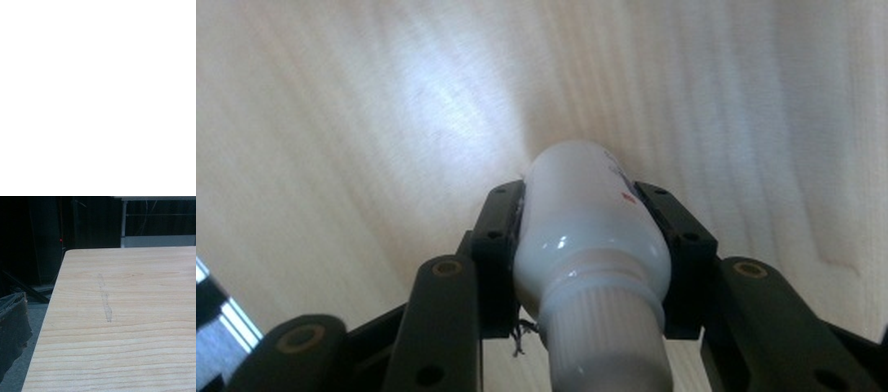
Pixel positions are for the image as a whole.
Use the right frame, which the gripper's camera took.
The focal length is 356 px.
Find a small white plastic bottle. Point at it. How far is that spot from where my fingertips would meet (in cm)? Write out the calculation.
Where the fingertips would meet: at (569, 216), depth: about 11.2 cm
Small white plastic bottle: at (588, 237), depth: about 6.9 cm
Ahead = object depth - fingertip depth = 6.9 - 11.2 = -4.3 cm
Right of the fingertips: about 0.0 cm
Down from the fingertips: about 0.2 cm
Distance = sqrt(ahead^2 + right^2 + down^2) = sqrt((-4.3)^2 + 0.0^2 + 0.2^2) = 4.3 cm
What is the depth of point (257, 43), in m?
0.116
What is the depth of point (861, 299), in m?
0.144
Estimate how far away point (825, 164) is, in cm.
12.3
